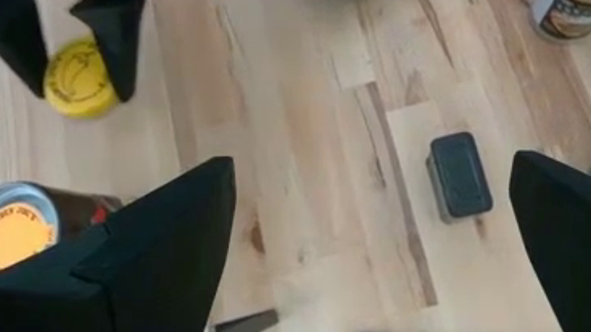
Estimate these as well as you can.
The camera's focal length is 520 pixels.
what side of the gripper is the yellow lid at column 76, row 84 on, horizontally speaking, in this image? Left
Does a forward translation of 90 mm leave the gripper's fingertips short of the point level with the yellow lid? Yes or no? Yes
